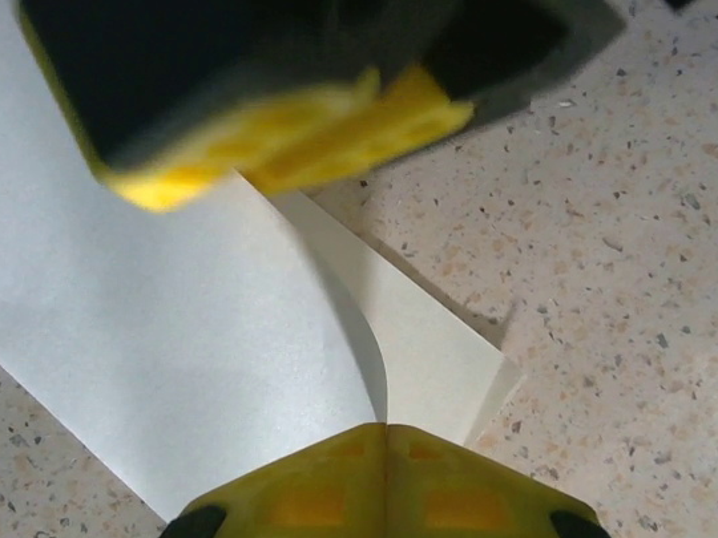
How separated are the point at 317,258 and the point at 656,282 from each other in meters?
0.10

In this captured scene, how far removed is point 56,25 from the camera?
0.221 ft

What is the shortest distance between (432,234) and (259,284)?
52 millimetres

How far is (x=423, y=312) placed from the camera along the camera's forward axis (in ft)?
0.48

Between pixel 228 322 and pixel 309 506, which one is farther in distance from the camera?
pixel 228 322

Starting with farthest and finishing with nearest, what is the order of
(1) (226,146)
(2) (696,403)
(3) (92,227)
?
(3) (92,227) → (2) (696,403) → (1) (226,146)

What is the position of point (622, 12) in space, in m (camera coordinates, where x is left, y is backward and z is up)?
(-0.081, -0.154, 0.079)

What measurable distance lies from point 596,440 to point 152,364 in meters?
0.13

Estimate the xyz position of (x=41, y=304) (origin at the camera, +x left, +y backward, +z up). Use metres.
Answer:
(0.094, -0.157, -0.011)

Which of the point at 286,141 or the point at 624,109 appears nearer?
the point at 286,141

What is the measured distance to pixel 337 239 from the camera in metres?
0.15

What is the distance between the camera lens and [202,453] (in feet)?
0.48

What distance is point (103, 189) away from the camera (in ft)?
0.52

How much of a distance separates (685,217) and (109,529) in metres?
0.19

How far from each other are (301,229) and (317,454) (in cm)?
8.5

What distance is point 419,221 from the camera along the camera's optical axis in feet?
0.49

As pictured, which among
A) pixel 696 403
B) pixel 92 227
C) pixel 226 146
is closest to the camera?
pixel 226 146

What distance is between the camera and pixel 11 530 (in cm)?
14.9

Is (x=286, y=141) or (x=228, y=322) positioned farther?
(x=228, y=322)

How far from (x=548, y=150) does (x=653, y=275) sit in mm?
47

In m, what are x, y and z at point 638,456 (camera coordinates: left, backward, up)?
(-0.076, -0.137, -0.051)

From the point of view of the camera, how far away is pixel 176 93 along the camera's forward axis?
5.5cm

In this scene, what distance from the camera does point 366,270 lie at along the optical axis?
0.493ft
